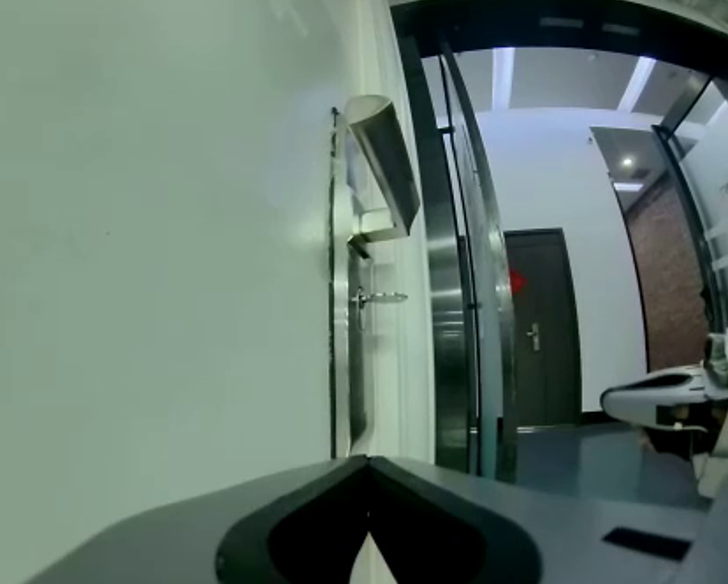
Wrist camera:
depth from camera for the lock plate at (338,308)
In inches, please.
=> 8.0
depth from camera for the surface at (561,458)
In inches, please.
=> 67.1
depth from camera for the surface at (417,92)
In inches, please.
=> 27.5
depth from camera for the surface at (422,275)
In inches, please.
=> 13.7
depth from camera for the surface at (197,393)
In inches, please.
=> 3.5
